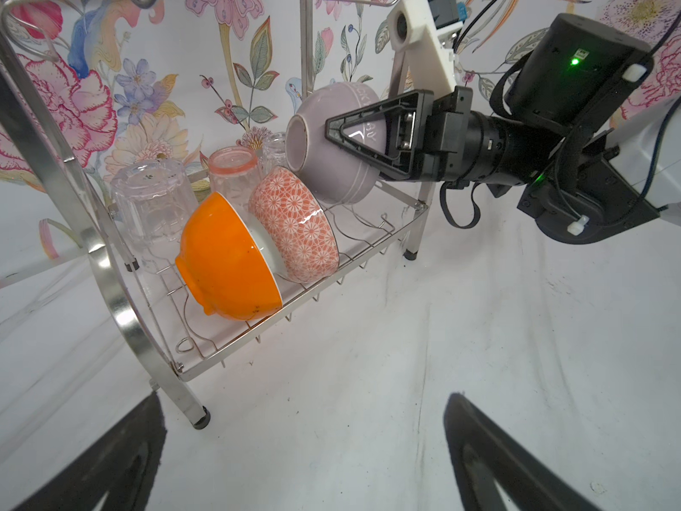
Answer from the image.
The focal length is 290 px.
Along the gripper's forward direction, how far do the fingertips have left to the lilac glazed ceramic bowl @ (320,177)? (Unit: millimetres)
approximately 209 millimetres
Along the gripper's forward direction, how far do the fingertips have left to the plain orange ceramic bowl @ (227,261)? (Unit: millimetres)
approximately 128 millimetres
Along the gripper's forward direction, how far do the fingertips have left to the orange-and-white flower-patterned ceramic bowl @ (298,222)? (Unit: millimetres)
approximately 164 millimetres
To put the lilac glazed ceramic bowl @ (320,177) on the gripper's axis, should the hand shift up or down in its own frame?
up
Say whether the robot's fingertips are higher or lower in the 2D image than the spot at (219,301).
lower
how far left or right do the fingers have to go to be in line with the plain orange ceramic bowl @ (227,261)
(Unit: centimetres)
5.6 centimetres left
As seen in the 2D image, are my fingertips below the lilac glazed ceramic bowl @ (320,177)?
yes
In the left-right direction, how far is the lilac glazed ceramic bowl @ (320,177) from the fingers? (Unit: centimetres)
1.9 centimetres right
